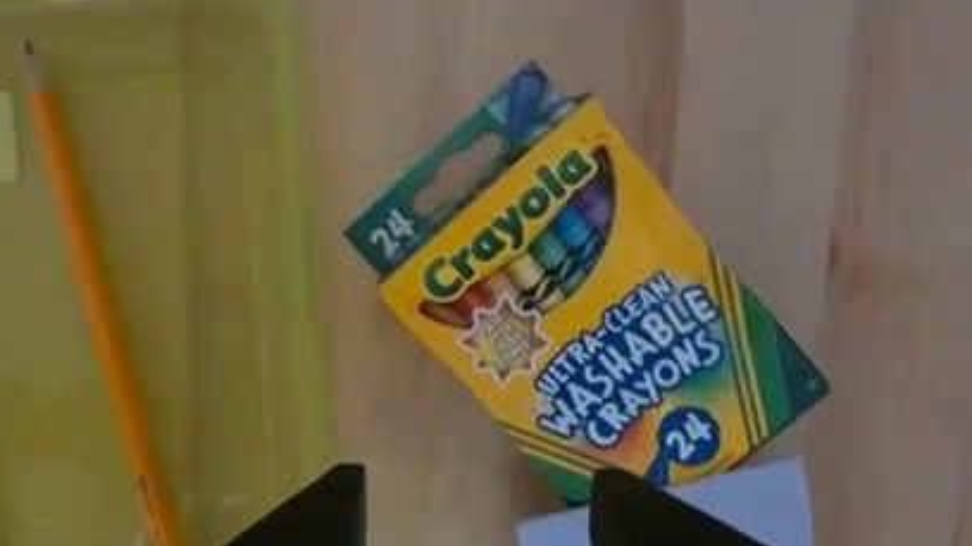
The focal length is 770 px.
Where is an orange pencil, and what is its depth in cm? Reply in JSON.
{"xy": [132, 420], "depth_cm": 22.7}
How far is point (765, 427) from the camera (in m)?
0.200
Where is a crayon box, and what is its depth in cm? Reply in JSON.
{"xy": [561, 284], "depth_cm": 19.7}
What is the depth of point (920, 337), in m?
0.221
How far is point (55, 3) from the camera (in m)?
0.213
